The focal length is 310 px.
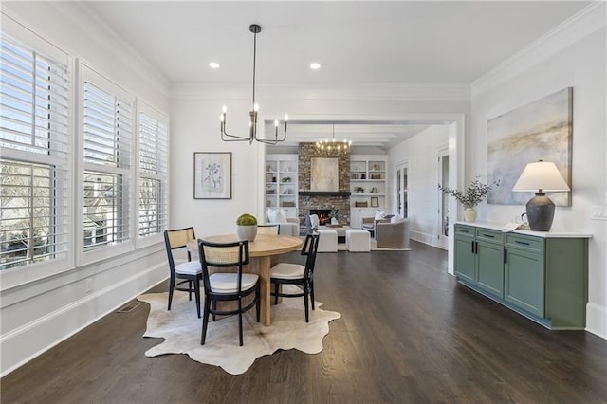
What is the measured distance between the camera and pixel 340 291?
4055mm

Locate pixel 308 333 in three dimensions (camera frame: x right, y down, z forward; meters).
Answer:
(0.05, 1.18, 2.78)

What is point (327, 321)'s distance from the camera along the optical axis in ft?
10.0

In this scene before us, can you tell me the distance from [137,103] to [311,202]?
294 inches

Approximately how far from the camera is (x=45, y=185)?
252 centimetres

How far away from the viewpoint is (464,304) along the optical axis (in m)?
3.56

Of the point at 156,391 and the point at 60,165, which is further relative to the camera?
the point at 60,165

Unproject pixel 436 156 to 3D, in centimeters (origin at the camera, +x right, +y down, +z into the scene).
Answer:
(337, -116, 780)

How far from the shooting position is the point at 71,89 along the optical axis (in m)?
2.77

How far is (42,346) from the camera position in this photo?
2.44 meters

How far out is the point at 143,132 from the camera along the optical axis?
414 centimetres

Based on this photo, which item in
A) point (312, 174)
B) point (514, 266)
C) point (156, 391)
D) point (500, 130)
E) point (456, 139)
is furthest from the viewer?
point (312, 174)

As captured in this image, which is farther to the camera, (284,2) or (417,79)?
(417,79)

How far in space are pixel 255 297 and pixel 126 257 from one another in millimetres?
1807

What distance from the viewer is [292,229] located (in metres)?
7.24

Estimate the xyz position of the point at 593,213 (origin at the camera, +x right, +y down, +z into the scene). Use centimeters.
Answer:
(275, 11, 293)

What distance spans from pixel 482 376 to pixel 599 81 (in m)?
2.93

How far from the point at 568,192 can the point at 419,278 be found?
2.23 m

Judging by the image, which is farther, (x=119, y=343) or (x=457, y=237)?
(x=457, y=237)

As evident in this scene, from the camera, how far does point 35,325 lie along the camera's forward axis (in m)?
2.39

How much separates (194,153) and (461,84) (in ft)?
14.4

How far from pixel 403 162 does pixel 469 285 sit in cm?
644

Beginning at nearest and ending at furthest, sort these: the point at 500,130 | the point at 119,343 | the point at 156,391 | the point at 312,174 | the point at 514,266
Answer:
the point at 156,391
the point at 119,343
the point at 514,266
the point at 500,130
the point at 312,174
